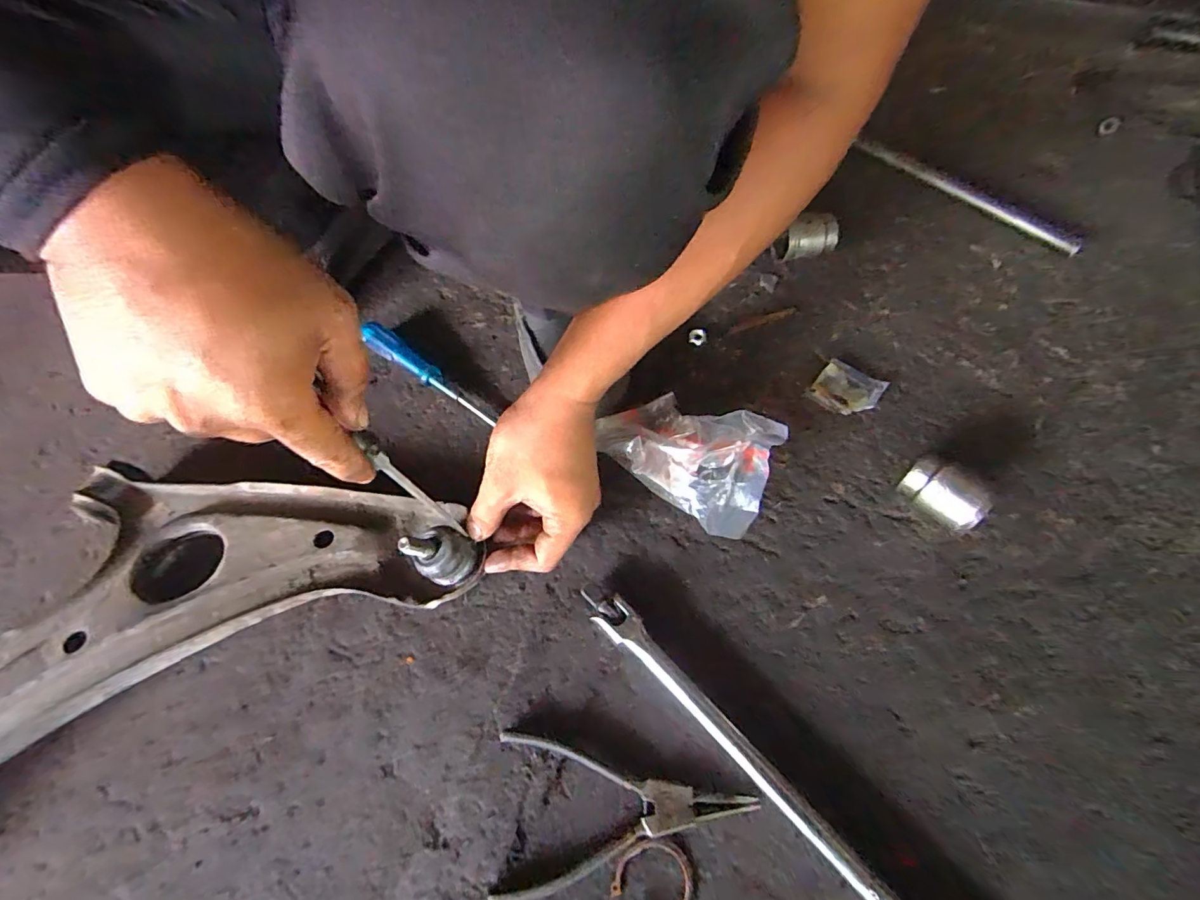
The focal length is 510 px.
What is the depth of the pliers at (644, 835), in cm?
32.8
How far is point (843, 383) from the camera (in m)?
0.488
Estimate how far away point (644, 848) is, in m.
0.313
